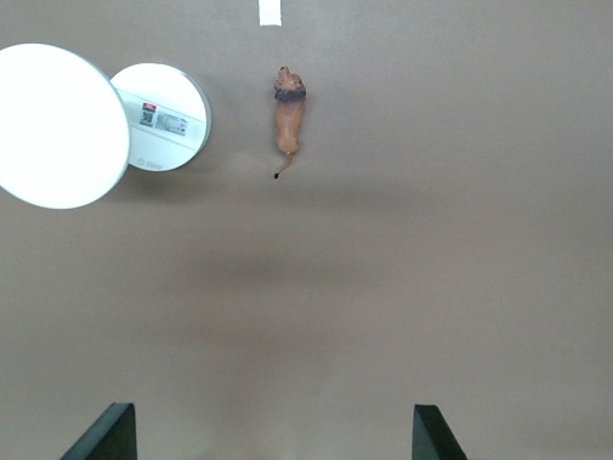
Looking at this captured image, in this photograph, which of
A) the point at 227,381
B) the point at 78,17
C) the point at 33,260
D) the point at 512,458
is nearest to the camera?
the point at 78,17

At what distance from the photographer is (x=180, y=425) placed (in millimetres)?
682

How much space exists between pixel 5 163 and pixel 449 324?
0.552 metres

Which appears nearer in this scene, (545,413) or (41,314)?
(41,314)

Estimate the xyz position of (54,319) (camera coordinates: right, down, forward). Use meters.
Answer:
(-0.338, 0.120, 0.623)

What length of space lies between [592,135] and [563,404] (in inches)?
15.80

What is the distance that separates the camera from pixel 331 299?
0.633 meters

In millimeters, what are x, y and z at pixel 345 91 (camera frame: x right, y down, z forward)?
(46, -163, 556)

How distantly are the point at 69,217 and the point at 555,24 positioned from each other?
2.050 feet

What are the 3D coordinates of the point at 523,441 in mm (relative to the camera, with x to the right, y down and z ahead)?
(337, 327, 718)

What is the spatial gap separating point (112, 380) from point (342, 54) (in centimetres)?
53.2

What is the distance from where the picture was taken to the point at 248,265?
0.613 meters

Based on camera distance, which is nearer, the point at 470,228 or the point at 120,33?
the point at 120,33

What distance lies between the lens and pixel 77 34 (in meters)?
0.523

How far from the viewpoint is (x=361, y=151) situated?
0.577 metres

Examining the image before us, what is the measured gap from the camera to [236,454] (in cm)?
70.2

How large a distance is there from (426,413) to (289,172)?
0.462 metres

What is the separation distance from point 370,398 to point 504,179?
359 mm

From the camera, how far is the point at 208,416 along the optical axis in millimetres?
680

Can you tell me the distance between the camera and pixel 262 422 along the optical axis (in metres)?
0.687

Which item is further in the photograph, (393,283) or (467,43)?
(393,283)

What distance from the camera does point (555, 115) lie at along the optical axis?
574 millimetres

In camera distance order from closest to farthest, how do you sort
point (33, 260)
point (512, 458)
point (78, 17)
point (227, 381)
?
point (78, 17)
point (33, 260)
point (227, 381)
point (512, 458)
